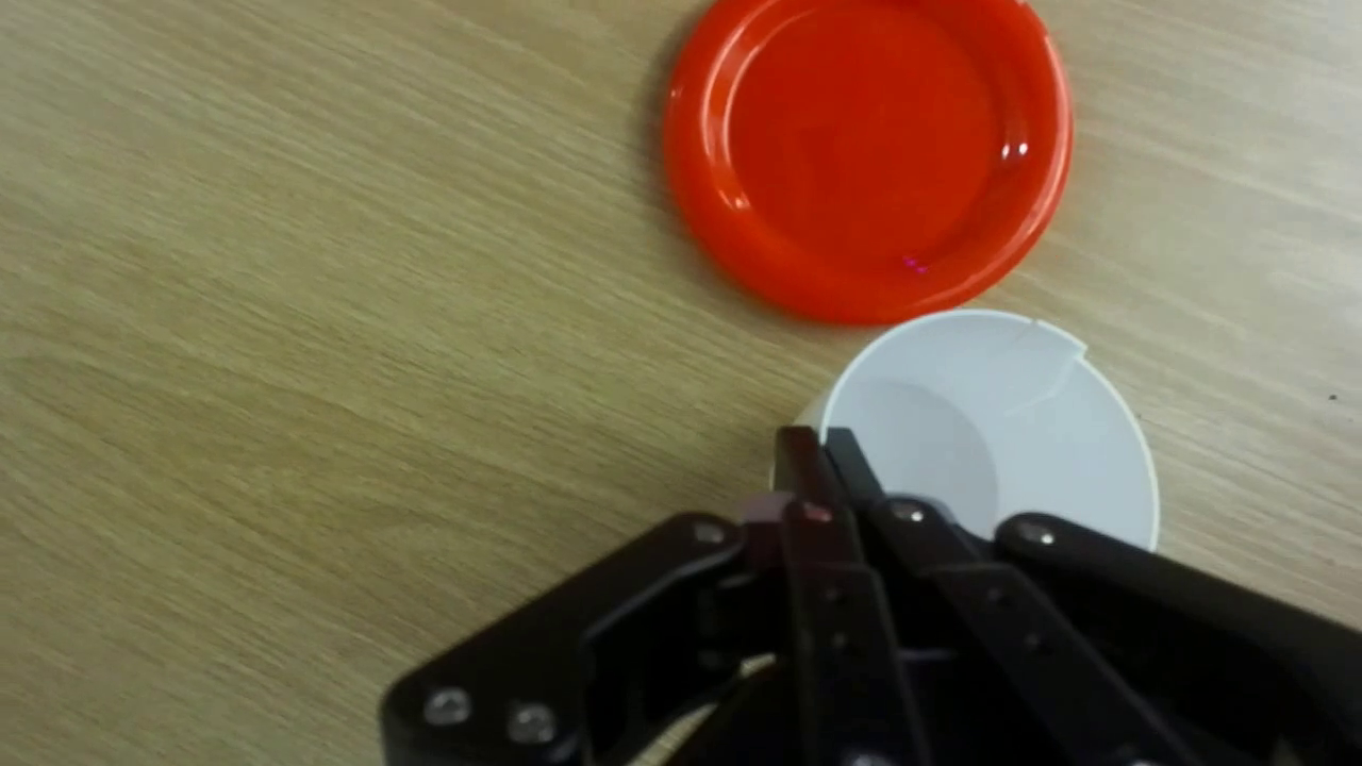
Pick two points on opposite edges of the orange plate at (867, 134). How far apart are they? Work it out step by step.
Real size ≈ 13.3 cm
Edge pixels: (666, 161), (1067, 161)
Size in the image = 1067 − 666 = 401 px
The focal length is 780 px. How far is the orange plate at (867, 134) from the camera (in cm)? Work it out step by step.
Depth = focal length × real size ÷ size in the image = 780 × 13.3 ÷ 401 = 25.9 cm
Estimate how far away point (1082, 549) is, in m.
0.116
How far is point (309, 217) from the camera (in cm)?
27.7
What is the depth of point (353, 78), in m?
0.281
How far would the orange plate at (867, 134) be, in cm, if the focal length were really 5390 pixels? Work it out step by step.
Depth = focal length × real size ÷ size in the image = 5390 × 13.3 ÷ 401 = 178.8 cm
